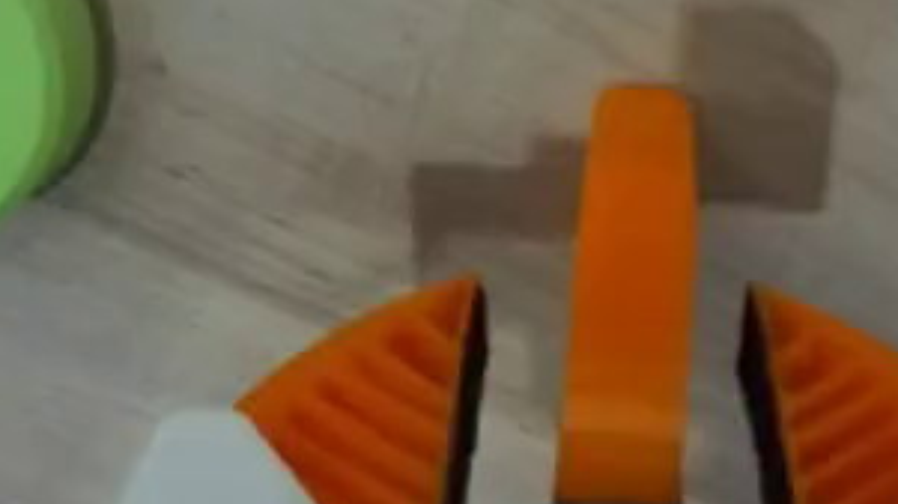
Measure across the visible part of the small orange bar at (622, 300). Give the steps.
Actual span ≈ 2.0 cm
Opposite edges: (570, 297), (692, 305)
Span in pixels = √((692 − 570)² + (305 − 297)²) = 122 px
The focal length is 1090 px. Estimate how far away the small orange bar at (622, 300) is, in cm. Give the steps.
Distance = focal length × actual span / span in pixels = 1090 × 2.0 / 122 = 17.9 cm
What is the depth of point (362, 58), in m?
0.23
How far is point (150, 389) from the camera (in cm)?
27.0
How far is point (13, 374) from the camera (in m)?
0.27
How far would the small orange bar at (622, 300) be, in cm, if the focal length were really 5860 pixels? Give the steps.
Distance = focal length × actual span / span in pixels = 5860 × 2.0 / 122 = 96.1 cm
